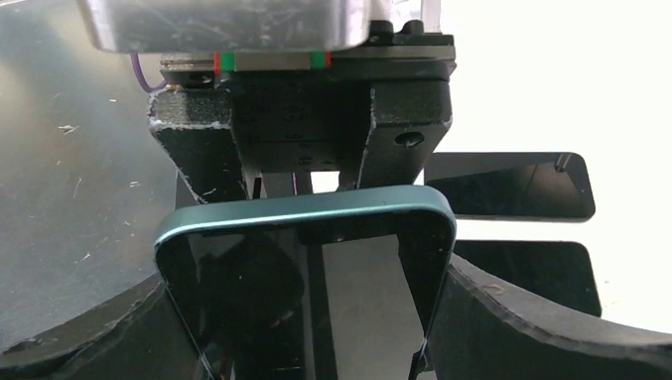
1. Estimate depth: the surface at (472, 129). Measure in millimetres.
Its depth is about 450 mm.
2. Compute the depth of the surface at (599, 4) in camera coordinates. Measure in millimetres.
Estimated at 520 mm.
3. Camera-to-surface at (490, 133) range (millimetres)?
446 mm or so.
4. Find the distance between the surface at (326, 269) and the camera. Measure in millimetres.
Close to 110 mm.
5. What's the depth of the surface at (430, 125) in this frame (millimetres)?
The camera is 109 mm from the surface at (430, 125).
6. Work out which of the surface at (485, 3) and the surface at (482, 128) is closer to the camera.
the surface at (482, 128)
